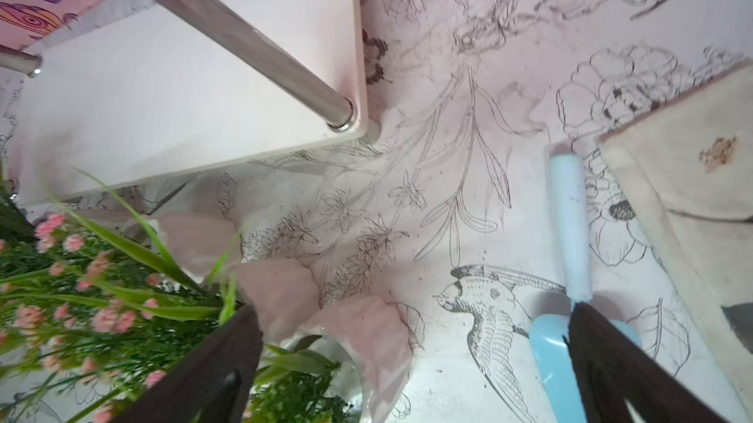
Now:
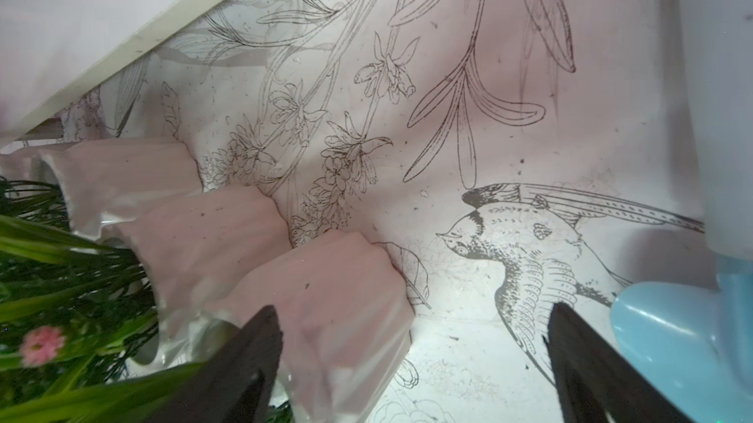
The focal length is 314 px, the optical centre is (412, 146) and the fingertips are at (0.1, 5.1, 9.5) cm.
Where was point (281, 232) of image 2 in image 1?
[315, 294]
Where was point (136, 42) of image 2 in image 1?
[258, 156]
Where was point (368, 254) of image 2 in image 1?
[387, 308]
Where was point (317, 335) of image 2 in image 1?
[372, 345]
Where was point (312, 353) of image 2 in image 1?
[370, 355]
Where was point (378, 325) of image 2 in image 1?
[398, 351]
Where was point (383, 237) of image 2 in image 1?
[396, 299]
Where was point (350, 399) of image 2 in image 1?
[386, 391]
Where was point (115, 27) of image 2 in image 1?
[247, 145]
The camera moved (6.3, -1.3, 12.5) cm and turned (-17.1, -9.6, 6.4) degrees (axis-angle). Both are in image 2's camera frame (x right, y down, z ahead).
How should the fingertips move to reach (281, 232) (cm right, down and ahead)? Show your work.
Same point in image 1: (315, 294)
Lens distortion: small
Without the rotation = (315, 294) rotated by (17.1, 9.6, -6.4) degrees = (386, 194)
Shift in x = 386 − 281 = 105 px
Pixels from centre = 386 − 412 = -26 px
Depth = (focal length × move right − pixels from centre × move ahead) ÷ shift = (314 × 6.3 − (-26) × 12.5) ÷ 105 = (1978.2 − (-325)) ÷ 105 = 2303.2 ÷ 105 = 21.9 cm
Right of the camera ≈ -9.1 cm
Down from the camera ≈ 5.6 cm
Offset = (right, down, depth) − fingertips = (-9.1, 5.6, 21.9) − (0.1, 5.1, 9.5) = (-9.2, 0.5, 12.4) cm
If I closed now, would that point be between the fingertips? no
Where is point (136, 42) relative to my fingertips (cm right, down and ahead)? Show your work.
Same point in image 1: (258, 156)
Lens distortion: small
Without the rotation = (258, 156) rotated by (17.1, 9.6, -6.4) degrees = (313, 77)
Shift in x = 313 − 136 = 177 px
Pixels from centre = 313 − 412 = -99 px
Depth = (focal length × move right − pixels from centre × move ahead) ÷ shift = (314 × 6.3 − (-99) × 12.5) ÷ 177 = (1978.2 − (-1237.5)) ÷ 177 = 3215.7 ÷ 177 = 18.2 cm
Right of the camera ≈ -16.0 cm
Down from the camera ≈ -5.6 cm
Offset = (right, down, depth) − fingertips = (-16.0, -5.6, 18.2) − (0.1, 5.1, 9.5) = (-16.1, -10.7, 8.7) cm
If I closed now, would that point be between the fingertips? no
